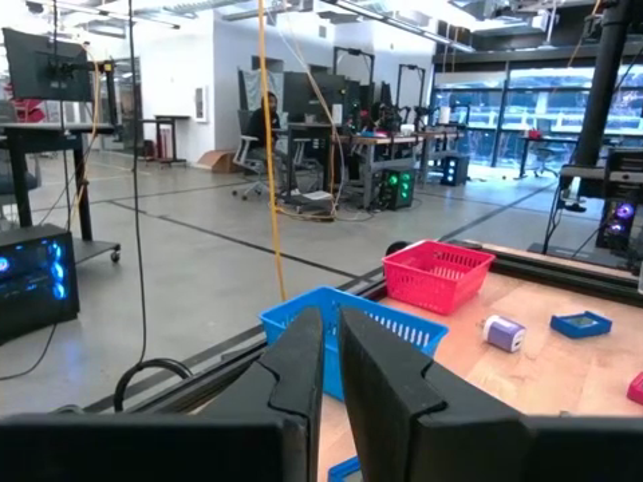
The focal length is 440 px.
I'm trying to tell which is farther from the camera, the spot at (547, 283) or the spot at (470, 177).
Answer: The spot at (470, 177)
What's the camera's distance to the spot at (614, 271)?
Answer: 0.77m
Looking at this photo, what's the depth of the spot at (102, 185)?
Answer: 4.73m
